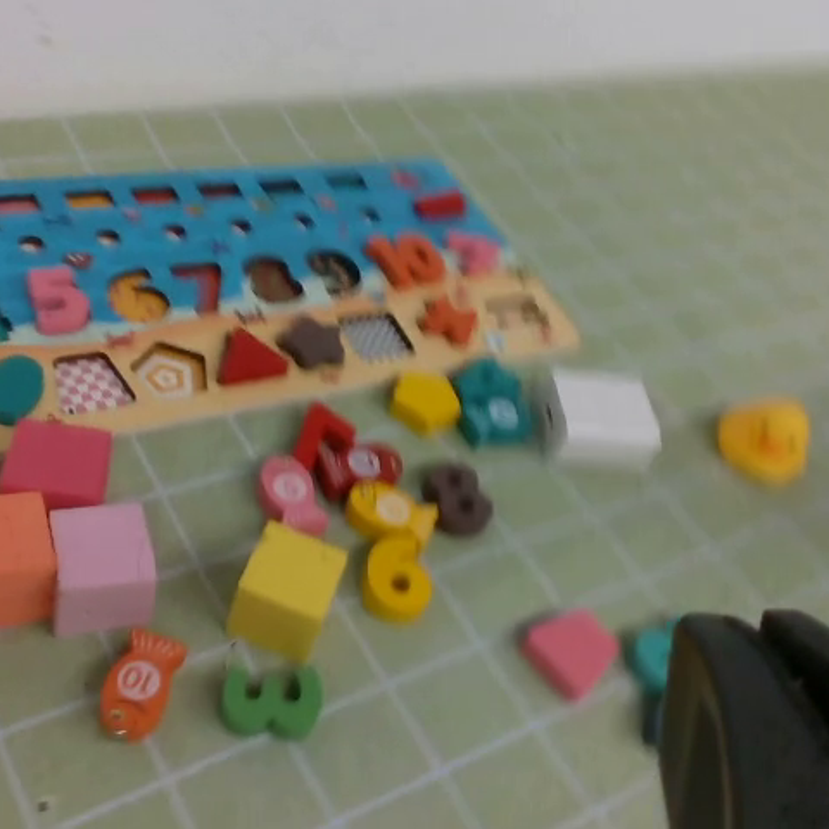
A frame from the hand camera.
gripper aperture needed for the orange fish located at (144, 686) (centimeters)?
Around 2.3 cm
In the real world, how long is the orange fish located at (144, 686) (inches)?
Around 1.6 in
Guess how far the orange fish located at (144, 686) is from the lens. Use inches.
Around 14.8 in
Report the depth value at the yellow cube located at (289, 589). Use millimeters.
Around 391 mm
